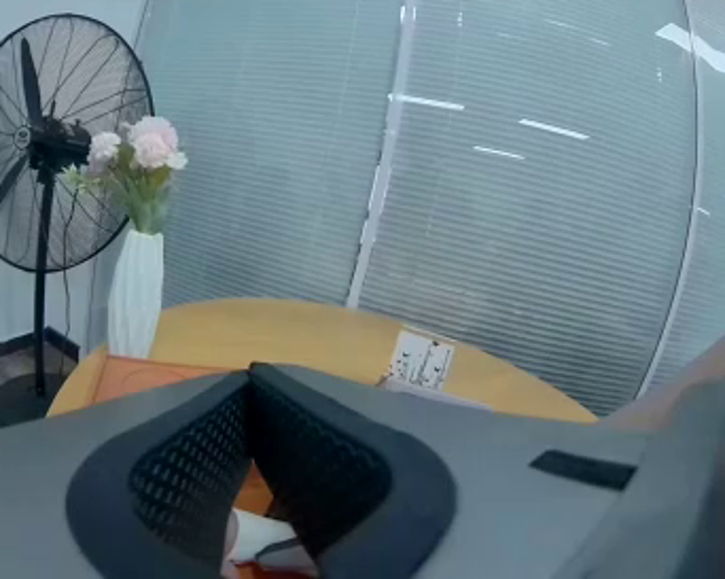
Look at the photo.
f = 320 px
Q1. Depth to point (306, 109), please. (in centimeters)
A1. Approx. 93.1 centimeters.

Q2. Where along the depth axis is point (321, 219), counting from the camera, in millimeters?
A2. Approx. 1020 millimeters.

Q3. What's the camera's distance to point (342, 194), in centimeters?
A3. Approx. 99.8 centimeters.

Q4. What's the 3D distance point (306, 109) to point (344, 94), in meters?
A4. Approx. 0.136 meters.

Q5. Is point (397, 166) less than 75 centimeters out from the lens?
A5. No.

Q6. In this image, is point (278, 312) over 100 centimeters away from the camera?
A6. No.

